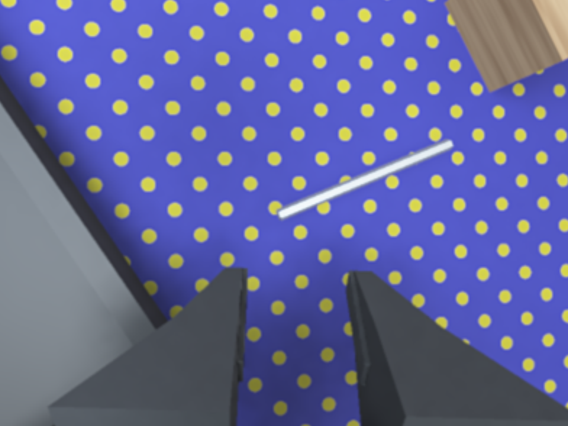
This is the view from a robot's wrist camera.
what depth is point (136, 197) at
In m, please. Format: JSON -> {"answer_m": 0.171}
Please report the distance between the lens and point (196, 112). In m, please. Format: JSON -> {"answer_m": 0.176}
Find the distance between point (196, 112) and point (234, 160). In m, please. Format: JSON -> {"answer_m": 0.021}
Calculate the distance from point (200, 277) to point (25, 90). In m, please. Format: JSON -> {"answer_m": 0.083}
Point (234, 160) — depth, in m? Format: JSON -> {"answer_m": 0.178}
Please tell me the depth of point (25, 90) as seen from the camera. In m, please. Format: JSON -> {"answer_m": 0.164}
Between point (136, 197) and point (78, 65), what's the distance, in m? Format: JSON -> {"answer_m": 0.047}
